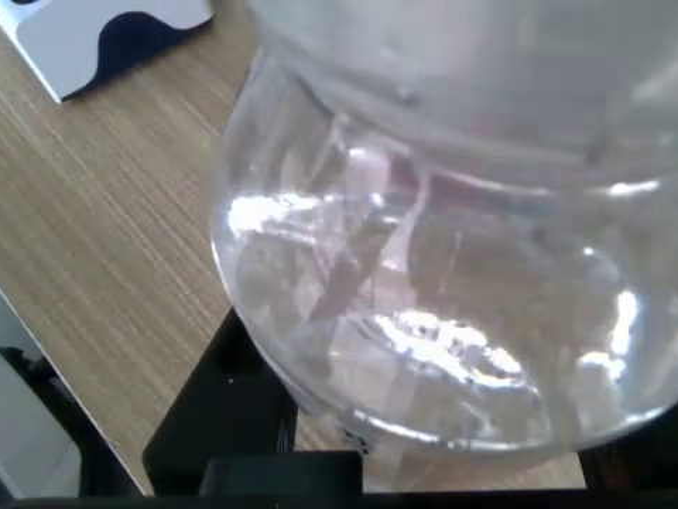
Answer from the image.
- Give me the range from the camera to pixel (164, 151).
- 11.7 inches
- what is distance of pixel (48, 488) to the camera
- 30.2 inches
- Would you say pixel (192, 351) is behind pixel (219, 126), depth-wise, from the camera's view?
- no
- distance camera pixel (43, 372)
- 34.1 inches
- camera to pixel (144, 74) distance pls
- 12.6 inches
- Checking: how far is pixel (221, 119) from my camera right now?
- 11.9 inches
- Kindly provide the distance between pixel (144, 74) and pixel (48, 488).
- 29.2 inches
